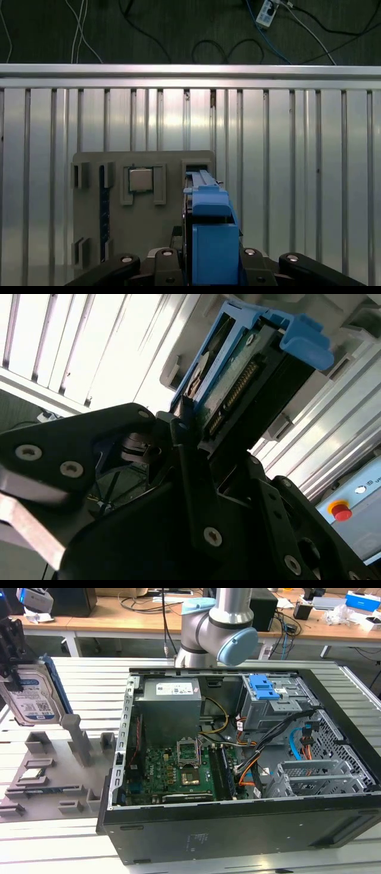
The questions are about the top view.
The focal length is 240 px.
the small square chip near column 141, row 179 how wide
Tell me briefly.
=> That'd be about 0.032 metres.
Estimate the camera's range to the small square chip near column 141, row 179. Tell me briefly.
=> About 0.334 metres from the camera.
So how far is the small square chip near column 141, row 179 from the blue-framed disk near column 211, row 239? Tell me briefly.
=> Somewhere around 0.239 metres.
